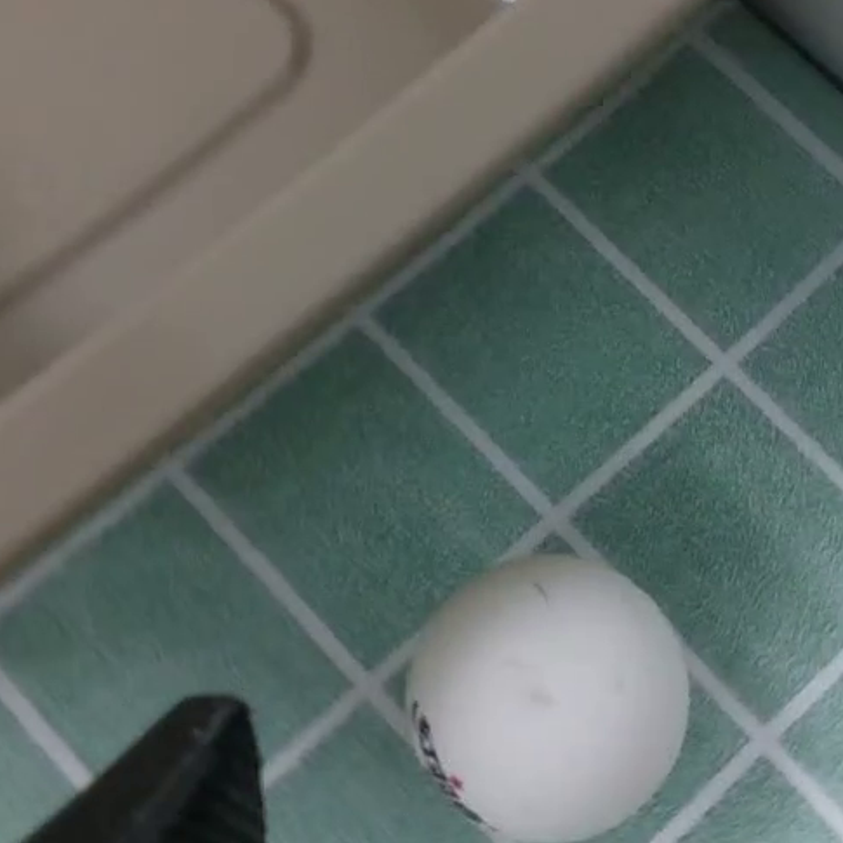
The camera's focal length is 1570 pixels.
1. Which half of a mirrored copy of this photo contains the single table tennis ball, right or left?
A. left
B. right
A. left
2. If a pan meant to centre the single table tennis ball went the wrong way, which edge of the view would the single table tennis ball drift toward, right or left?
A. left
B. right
B. right
